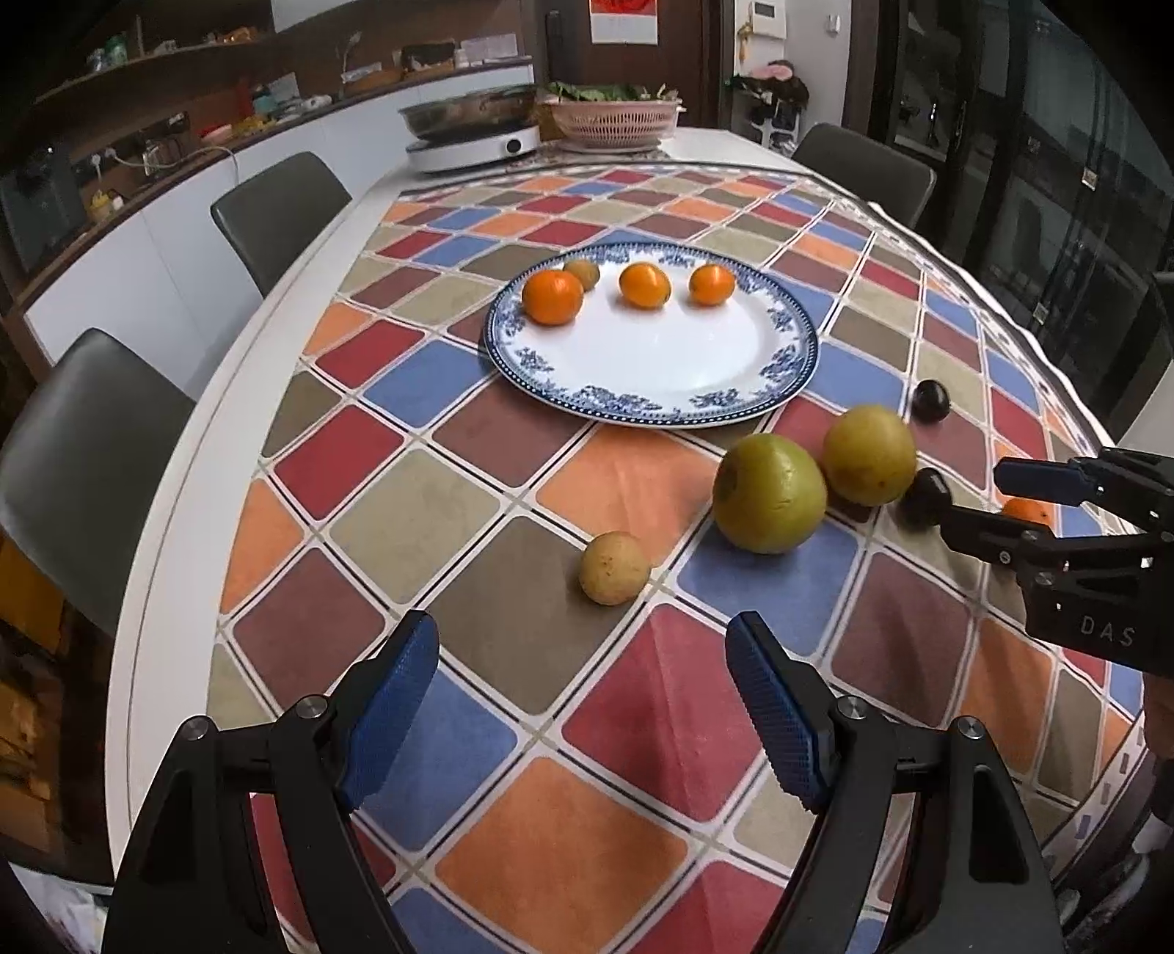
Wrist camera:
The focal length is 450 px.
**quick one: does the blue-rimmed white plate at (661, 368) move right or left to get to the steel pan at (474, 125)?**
left

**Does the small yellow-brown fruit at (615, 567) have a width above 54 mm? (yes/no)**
no

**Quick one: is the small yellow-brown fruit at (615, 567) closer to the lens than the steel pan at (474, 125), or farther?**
closer

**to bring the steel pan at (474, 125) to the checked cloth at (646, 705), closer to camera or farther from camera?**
closer

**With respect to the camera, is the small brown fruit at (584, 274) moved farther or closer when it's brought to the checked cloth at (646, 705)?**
closer

